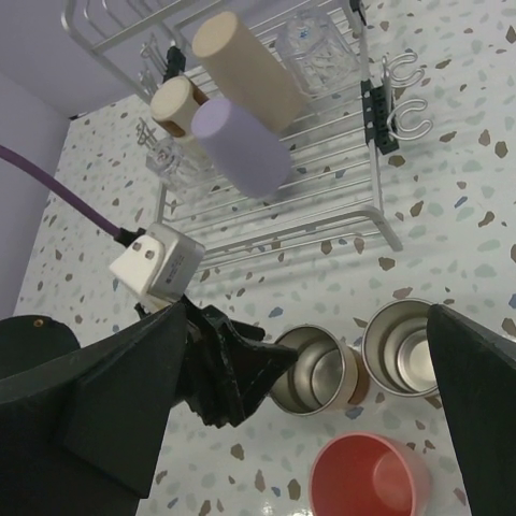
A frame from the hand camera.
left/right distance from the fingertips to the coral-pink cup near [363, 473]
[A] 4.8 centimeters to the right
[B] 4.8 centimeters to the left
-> [A]
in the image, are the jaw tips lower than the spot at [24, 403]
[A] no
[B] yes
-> [A]
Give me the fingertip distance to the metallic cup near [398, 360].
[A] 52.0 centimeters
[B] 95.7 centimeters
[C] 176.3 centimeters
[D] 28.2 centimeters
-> [D]
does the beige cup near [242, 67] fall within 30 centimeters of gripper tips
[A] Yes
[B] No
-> [B]
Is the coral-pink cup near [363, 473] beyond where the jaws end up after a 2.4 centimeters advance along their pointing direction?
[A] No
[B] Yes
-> [A]
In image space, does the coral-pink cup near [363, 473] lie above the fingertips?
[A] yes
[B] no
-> [B]
